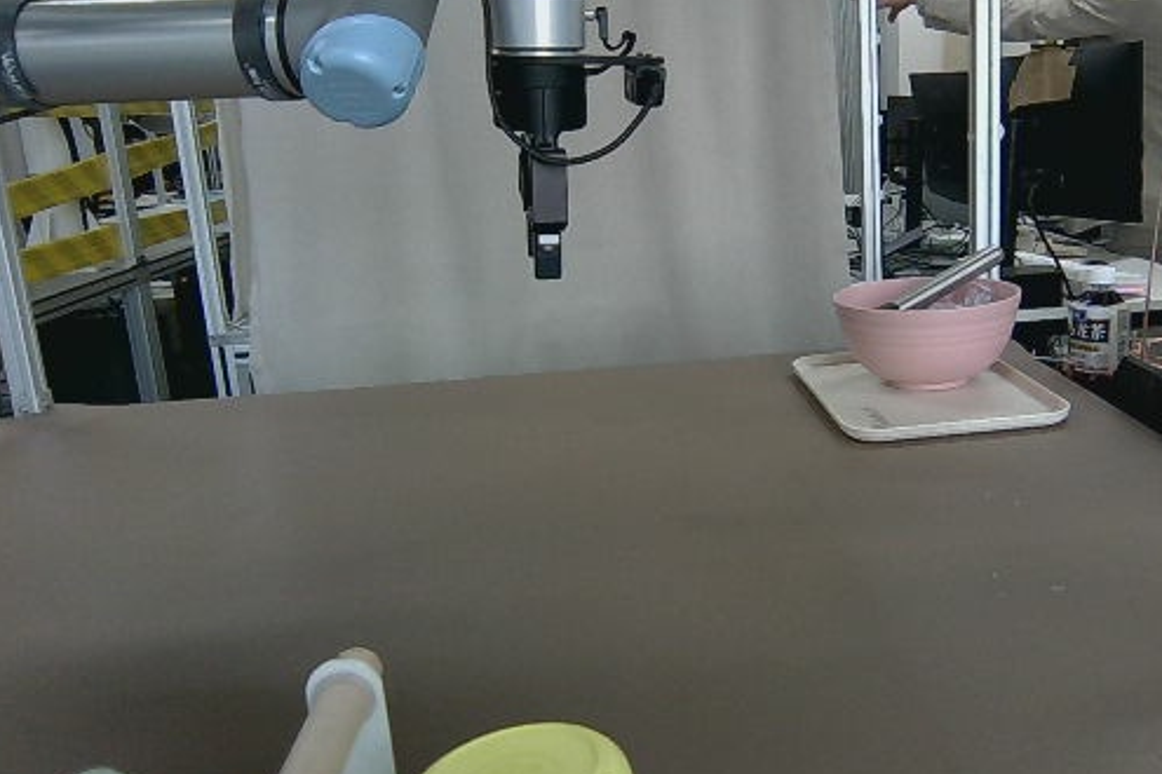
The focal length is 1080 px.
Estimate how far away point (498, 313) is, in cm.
190.8
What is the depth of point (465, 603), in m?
0.726
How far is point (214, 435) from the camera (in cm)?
117.3
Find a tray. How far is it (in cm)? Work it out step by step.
Location: (1003, 397)
Edge pixels: (813, 394), (1069, 409)
Size in the image = √((1069 - 813)² + (409 - 394)²) = 256 px
Actual size ≈ 25.6 cm
Distance = focal length · actual size / size in the image = 1080 · 25.6 / 256 = 108.0 cm
